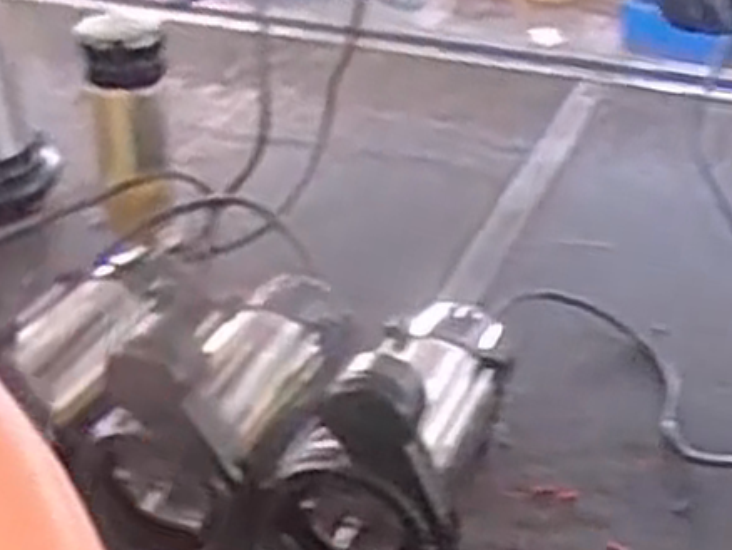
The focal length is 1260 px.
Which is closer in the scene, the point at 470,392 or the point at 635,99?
the point at 470,392

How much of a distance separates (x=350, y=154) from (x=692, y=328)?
0.463 m

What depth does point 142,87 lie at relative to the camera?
106.9 centimetres

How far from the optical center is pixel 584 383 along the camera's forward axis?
3.253ft

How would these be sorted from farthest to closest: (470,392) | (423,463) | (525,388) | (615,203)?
1. (615,203)
2. (525,388)
3. (470,392)
4. (423,463)

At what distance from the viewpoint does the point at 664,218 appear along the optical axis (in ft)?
3.931

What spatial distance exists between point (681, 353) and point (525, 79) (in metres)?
0.605

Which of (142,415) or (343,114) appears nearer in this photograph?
(142,415)

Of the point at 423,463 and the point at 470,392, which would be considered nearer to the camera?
the point at 423,463

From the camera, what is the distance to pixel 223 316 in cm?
91.6

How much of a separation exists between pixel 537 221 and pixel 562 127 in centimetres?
20.4

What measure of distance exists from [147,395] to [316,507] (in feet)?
0.395

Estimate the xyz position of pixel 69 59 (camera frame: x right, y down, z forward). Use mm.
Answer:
(-334, -245, 1497)

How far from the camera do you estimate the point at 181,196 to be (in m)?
1.059

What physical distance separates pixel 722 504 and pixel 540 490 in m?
0.127

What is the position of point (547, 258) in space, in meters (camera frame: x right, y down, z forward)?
(0.173, -0.016, 1.194)

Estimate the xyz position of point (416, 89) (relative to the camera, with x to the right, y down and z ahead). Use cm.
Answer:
(6.4, -22.7, 155.5)

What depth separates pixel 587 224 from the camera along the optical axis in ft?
3.994

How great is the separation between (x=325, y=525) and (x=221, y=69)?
953mm

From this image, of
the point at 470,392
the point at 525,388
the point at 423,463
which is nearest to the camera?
the point at 423,463

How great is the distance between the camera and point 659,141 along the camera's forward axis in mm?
1373

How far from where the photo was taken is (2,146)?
119.3 centimetres

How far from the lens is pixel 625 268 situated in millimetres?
1153
